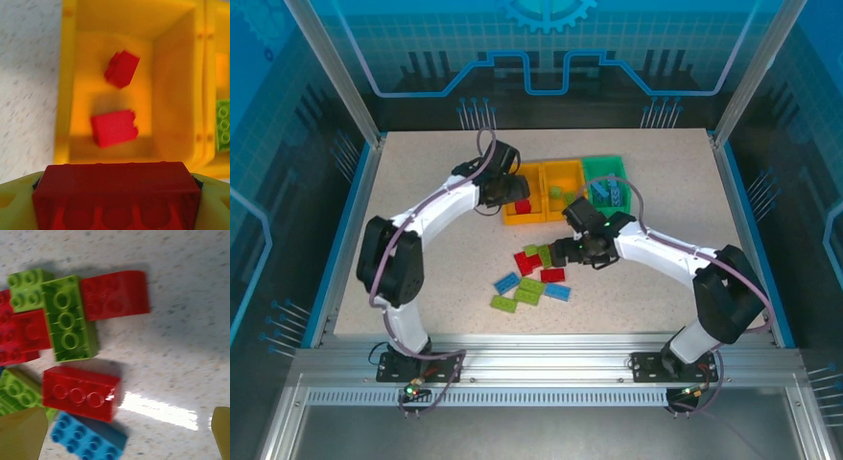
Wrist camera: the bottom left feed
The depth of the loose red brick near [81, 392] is 15cm.
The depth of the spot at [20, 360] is 17cm.
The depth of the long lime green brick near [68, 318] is 15cm.
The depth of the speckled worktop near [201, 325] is 14cm.
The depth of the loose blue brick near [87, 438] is 16cm.
